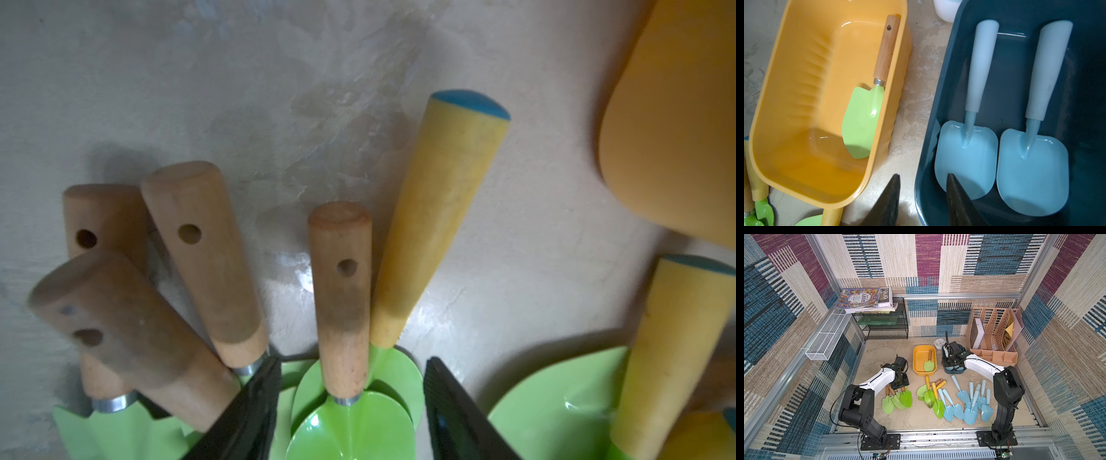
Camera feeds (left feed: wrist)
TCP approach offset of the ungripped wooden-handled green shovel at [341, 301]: 1 centimeter
